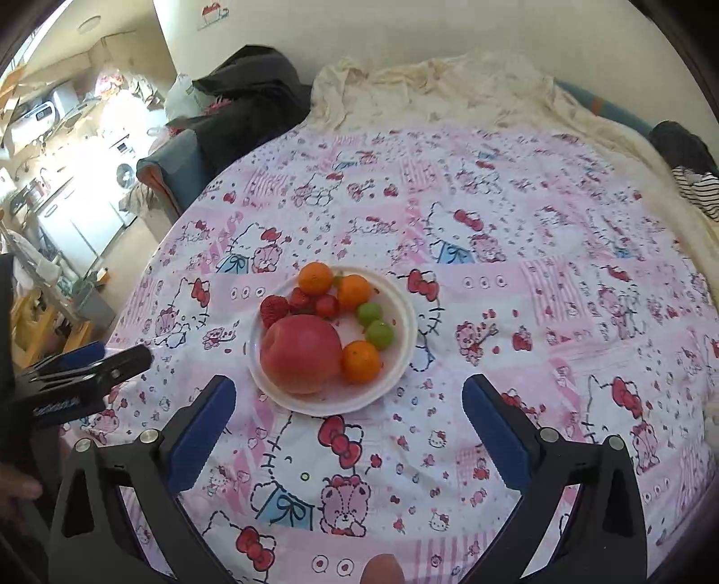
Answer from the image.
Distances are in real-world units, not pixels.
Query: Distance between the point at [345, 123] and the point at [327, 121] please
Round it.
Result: 3 inches
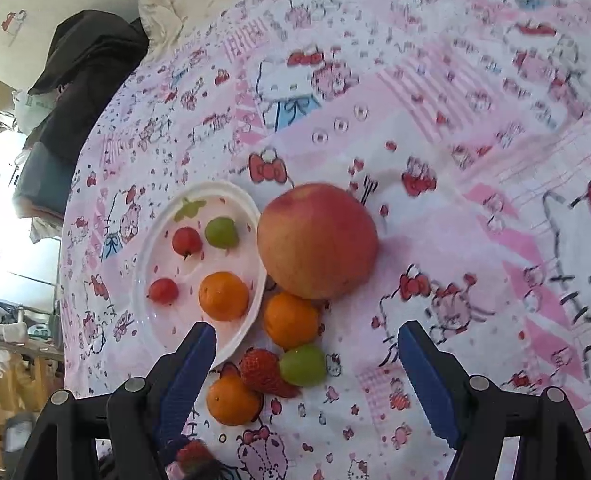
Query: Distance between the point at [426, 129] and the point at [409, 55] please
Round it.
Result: 4 inches
